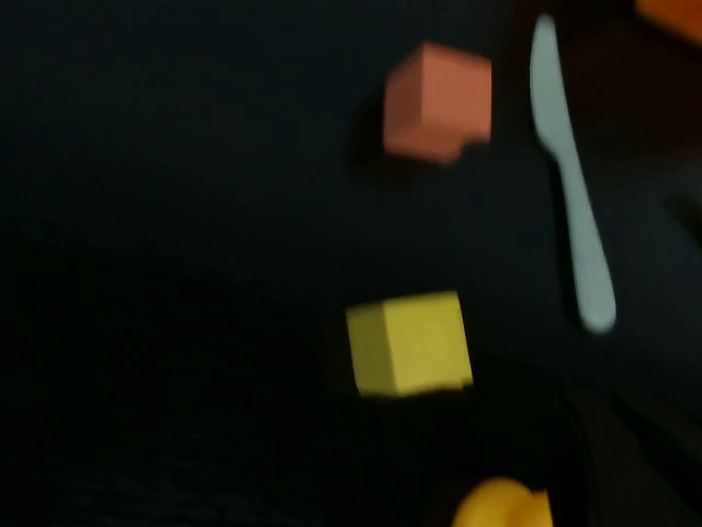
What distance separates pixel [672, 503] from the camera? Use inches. Roughly 3.0 inches.
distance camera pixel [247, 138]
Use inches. Roughly 11.6 inches.
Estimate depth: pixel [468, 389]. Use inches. Roughly 12.4 inches.
